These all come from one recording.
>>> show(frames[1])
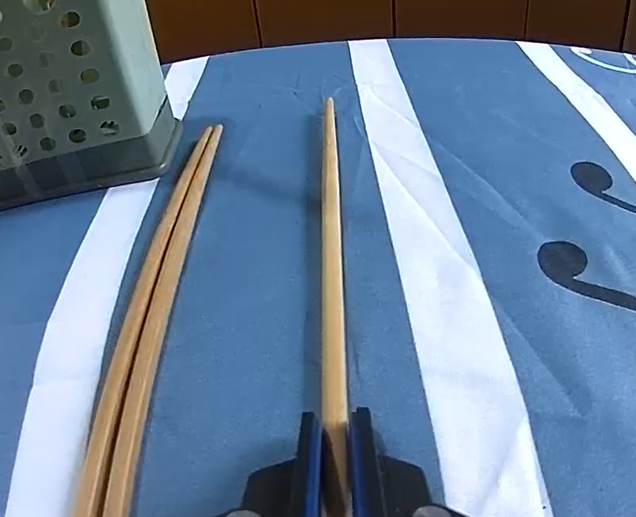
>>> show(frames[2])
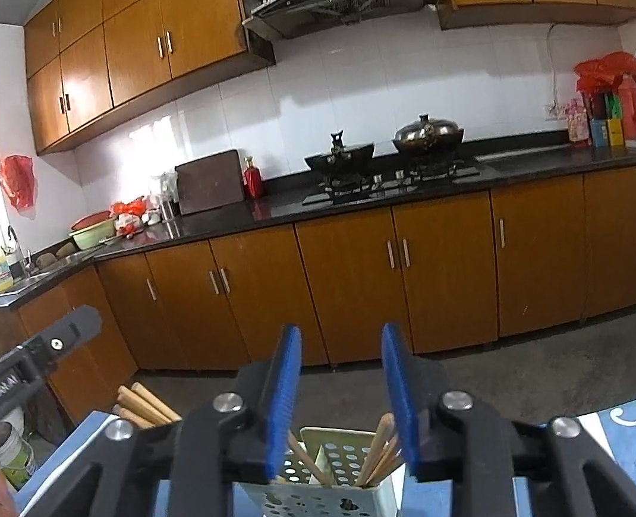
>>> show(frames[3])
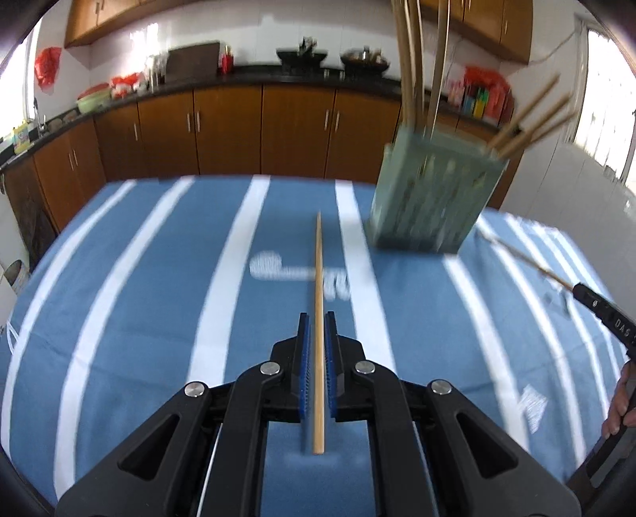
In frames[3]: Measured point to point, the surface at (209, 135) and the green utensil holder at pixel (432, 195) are 51 inches apart.
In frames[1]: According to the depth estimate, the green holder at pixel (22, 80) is 7 inches from the camera.
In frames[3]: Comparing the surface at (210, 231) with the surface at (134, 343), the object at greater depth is the surface at (210, 231).
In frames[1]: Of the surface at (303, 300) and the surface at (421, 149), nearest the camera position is the surface at (303, 300).
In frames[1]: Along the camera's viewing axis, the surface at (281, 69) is 12 inches out.
